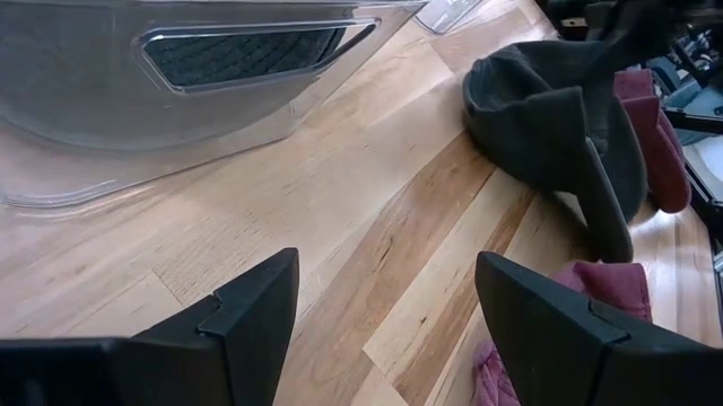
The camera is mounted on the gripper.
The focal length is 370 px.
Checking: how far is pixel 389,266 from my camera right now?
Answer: 8.0 inches.
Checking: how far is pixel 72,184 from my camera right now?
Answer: 5.3 inches.
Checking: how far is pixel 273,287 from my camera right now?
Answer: 3.2 inches.
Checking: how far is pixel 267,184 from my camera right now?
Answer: 7.1 inches.
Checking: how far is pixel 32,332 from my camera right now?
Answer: 4.5 inches.
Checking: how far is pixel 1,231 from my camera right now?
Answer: 4.7 inches.
